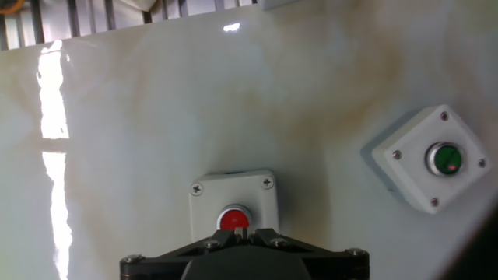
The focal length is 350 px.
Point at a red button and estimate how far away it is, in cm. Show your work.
Position in the image: (234, 218)
Edges: (221, 220), (248, 220)
Span in the image = 248 − 221 = 27 px
True span ≈ 2.2 cm
Distance from the camera = focal length × true span ÷ span in the image = 350 × 2.2 ÷ 27 = 28.5 cm
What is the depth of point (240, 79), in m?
0.377
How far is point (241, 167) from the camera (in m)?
0.374
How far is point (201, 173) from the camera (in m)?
0.375
